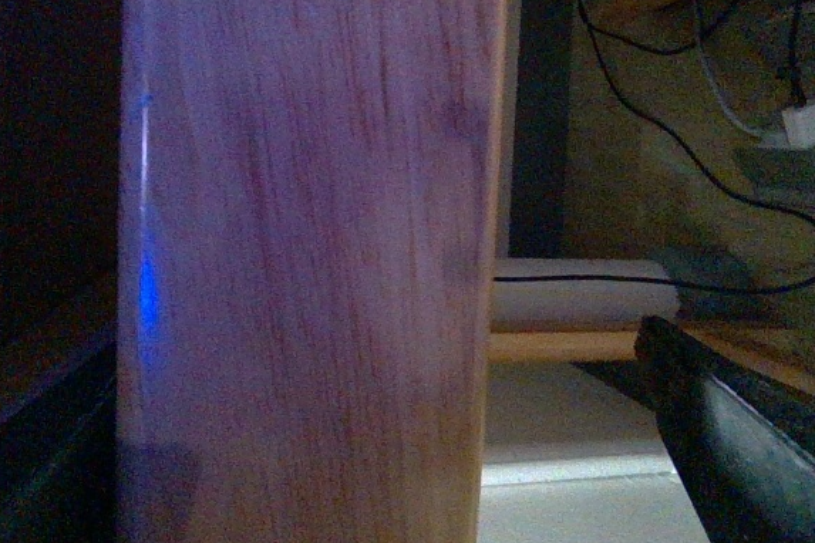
What is the distance that the fingertips are from the wooden board at 316,221? Use inches.
1.6
